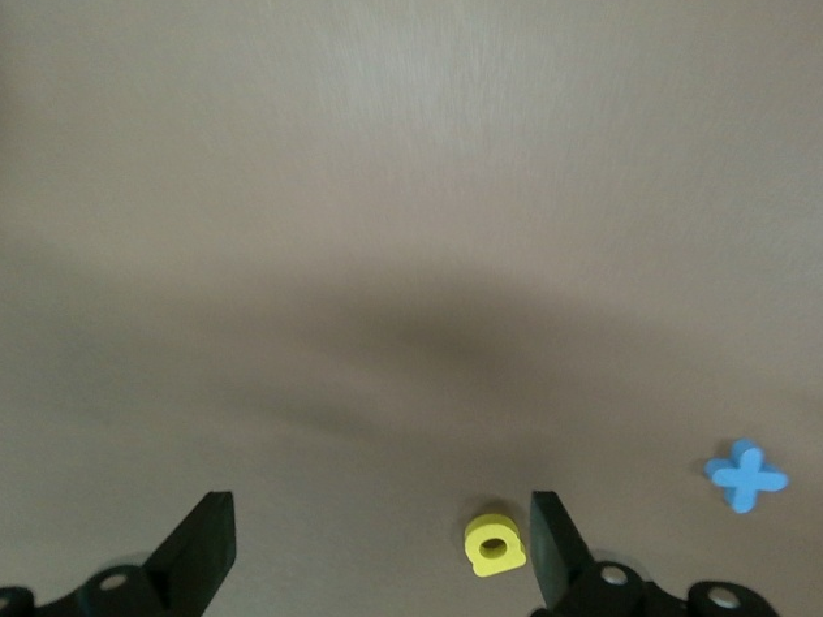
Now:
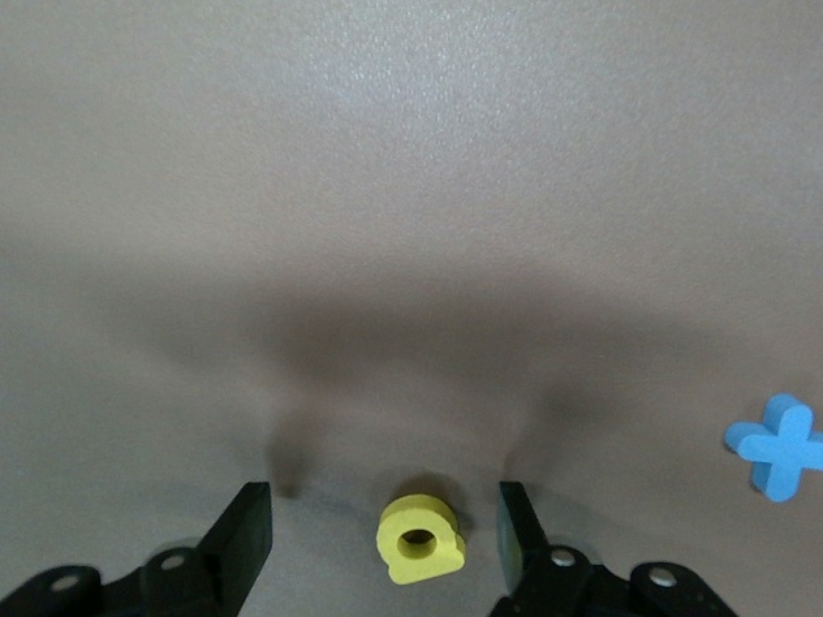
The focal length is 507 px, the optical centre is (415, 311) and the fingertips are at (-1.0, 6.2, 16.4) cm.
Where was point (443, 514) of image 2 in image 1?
[510, 527]
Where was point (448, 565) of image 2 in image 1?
[515, 562]
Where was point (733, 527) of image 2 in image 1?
[712, 531]
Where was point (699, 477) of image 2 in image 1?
[687, 496]
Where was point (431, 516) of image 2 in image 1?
[503, 528]
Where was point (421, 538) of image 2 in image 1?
[495, 544]
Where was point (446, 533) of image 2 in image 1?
[513, 540]
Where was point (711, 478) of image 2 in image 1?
[695, 497]
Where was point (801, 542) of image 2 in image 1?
[759, 539]
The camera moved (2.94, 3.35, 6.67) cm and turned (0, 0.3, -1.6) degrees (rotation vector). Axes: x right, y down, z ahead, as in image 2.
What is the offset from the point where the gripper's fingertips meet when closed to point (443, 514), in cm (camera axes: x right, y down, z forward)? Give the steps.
Match in image 1: (510, 527)
Lens distortion: small
Without the rotation = (510, 527) rotated by (0, -0.3, 1.6) degrees = (501, 529)
Disparity in x = 501 - 443 = 58 px
Pixels from centre = 501 - 415 = 86 px
Depth = (focal length * move right - pixels from centre * move ahead) / disparity = (507 * 2.94 - 86 * 6.67) / 58 = (1490.58 - 573.62) / 58 = 916.96 / 58 = 15.8 cm
Right of the camera = (x - centre x) * depth / focal length = (443 - 415) * 15.8 / 507 = 0.9 cm
Down from the camera = (y - centre y) * depth / focal length = (514 - 311) * 15.8 / 507 = 6.3 cm
From the fingertips = (right, down, depth) - fingertips = (0.9, 6.3, 15.8) - (-1.0, 6.2, 16.4) = (1.9, 0.1, -0.6) cm
Is that point where the fingertips would close? yes
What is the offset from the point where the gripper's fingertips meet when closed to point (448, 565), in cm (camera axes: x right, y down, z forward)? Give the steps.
Match in image 1: (515, 562)
Lens distortion: small
Without the rotation = (515, 562) rotated by (0, -0.3, 1.6) degrees = (505, 564)
Disparity in x = 505 - 448 = 57 px
Pixels from centre = 505 - 415 = 90 px
Depth = (focal length * move right - pixels from centre * move ahead) / disparity = (507 * 2.94 - 90 * 6.67) / 57 = (1490.58 - 600.3) / 57 = 890.28 / 57 = 15.6 cm
Right of the camera = (x - centre x) * depth / focal length = (448 - 415) * 15.6 / 507 = 1.0 cm
Down from the camera = (y - centre y) * depth / focal length = (565 - 311) * 15.6 / 507 = 7.8 cm
From the fingertips = (right, down, depth) - fingertips = (1.0, 7.8, 15.6) - (-1.0, 6.2, 16.4) = (2.0, 1.6, -0.8) cm
Is that point where the fingertips would close? maybe
